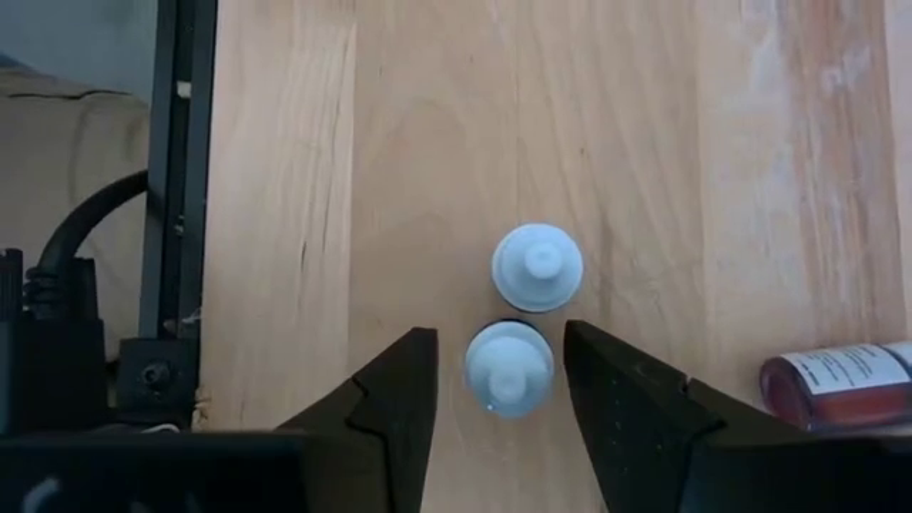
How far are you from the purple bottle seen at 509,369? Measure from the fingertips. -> 3.1 centimeters from the fingertips.
